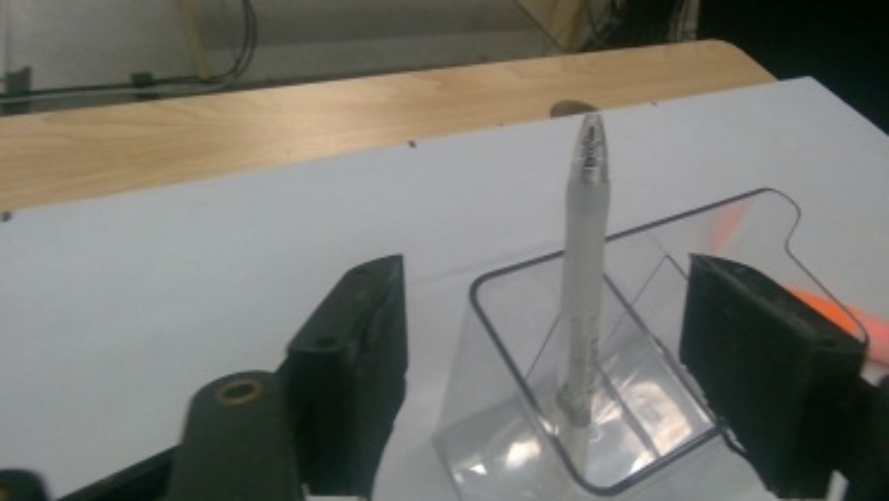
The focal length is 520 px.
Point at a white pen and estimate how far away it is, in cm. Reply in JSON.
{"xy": [589, 170], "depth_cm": 12.8}
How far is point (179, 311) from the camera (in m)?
0.23
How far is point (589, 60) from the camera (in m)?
0.46
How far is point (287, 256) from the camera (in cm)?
25.4
